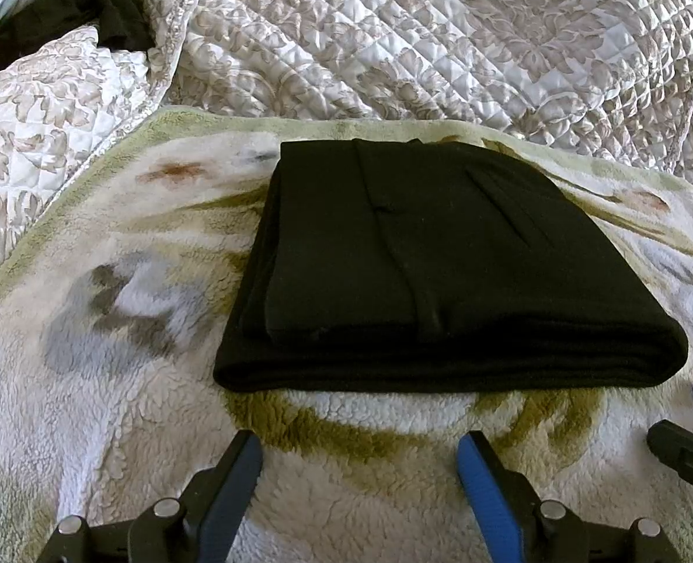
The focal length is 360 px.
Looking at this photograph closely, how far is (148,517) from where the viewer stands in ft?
0.191

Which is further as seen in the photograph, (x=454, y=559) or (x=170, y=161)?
(x=170, y=161)

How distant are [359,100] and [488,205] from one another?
1.009 feet

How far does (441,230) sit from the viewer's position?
157mm

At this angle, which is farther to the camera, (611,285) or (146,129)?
(146,129)

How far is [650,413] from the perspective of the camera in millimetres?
111

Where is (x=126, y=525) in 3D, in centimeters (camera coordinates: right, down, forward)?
(-5.5, 5.6, 6.0)

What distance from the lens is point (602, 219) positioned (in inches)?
9.90

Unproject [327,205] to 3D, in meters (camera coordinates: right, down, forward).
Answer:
(-0.010, -0.039, 0.181)

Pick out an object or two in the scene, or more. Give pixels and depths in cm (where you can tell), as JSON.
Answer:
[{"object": "quilted floral bedspread", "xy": [479, 28]}, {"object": "fluffy flowered blanket", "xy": [362, 524], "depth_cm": 8.8}]

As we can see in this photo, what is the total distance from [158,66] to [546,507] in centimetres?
54.0

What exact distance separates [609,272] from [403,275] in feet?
0.347

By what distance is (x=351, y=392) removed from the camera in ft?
0.420

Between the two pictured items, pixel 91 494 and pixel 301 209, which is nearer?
pixel 91 494

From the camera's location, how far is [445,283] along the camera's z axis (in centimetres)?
12.6

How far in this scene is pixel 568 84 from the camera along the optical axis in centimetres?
36.1

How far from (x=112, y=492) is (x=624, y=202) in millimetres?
454

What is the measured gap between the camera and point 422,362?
12.2cm
